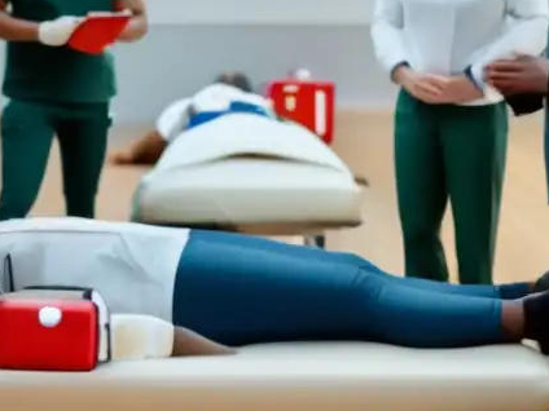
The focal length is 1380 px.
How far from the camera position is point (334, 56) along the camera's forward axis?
9.61 metres

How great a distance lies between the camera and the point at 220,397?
2299 mm

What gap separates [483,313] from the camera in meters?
2.50

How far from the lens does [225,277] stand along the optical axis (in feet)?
8.26

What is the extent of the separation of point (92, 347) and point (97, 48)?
1.63m

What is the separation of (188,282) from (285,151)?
4.92 ft

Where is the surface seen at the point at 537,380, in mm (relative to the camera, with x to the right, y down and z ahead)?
(440, 293, 2325)

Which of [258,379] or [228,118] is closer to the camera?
[258,379]

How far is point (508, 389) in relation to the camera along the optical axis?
7.58 ft

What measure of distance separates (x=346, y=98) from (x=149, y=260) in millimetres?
7290

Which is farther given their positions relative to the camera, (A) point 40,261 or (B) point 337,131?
(B) point 337,131

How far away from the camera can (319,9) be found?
934cm

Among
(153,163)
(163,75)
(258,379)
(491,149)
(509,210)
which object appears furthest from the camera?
(163,75)

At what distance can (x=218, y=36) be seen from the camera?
955 centimetres

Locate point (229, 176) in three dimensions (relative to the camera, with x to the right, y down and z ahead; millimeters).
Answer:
(-121, -79, 3718)

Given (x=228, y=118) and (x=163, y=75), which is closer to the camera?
(x=228, y=118)

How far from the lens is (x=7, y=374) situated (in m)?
2.30

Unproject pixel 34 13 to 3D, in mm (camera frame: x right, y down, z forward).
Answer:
(-682, -545, 3872)

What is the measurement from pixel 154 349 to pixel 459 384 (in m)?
0.52

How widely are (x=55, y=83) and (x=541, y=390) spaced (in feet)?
6.32

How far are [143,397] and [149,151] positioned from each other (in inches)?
200

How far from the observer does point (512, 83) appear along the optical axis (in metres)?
2.49

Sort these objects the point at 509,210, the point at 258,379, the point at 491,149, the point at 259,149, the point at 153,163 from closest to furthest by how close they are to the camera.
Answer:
the point at 258,379 → the point at 491,149 → the point at 259,149 → the point at 509,210 → the point at 153,163
